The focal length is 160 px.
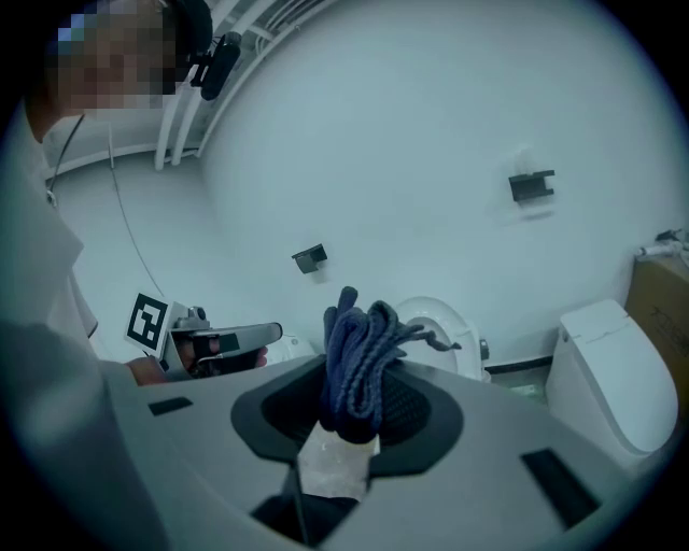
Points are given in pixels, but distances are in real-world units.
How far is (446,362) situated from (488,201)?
2.128ft

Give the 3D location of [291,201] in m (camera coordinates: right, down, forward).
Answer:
(-0.339, -0.456, 0.916)

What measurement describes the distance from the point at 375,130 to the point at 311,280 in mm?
927

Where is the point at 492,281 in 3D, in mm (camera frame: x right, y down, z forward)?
(672, 23, 602)

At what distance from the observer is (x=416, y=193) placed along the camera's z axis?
62.4 centimetres

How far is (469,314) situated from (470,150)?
0.76 meters

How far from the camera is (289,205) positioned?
3.065 feet

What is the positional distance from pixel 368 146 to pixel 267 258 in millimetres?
1044

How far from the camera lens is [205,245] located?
1283mm

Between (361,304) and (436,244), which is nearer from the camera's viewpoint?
(436,244)

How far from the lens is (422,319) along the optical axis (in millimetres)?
500

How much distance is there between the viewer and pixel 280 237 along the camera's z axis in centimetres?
106.7

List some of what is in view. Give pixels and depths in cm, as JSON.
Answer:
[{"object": "bunched dark blue cloth", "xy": [360, 355], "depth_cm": 8.7}]

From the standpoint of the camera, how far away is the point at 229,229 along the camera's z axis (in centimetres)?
133.5

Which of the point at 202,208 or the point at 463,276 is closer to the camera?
the point at 463,276

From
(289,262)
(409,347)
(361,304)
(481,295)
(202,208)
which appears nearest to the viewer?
(409,347)

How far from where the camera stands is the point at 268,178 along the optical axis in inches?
36.22

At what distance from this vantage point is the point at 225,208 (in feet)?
4.11
